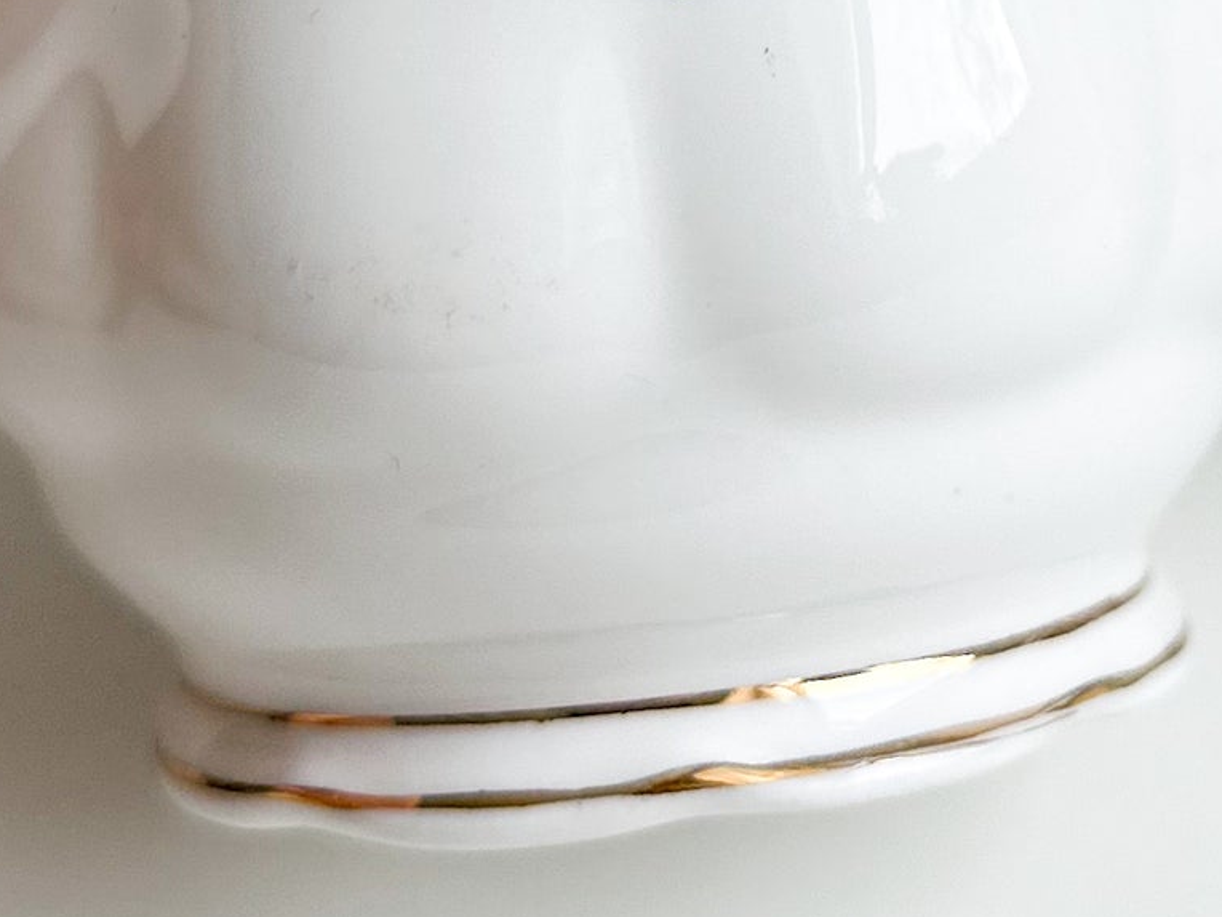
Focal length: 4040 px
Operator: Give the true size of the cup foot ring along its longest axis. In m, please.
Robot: 0.057 metres.
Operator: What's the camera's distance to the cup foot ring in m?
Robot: 0.230 metres.
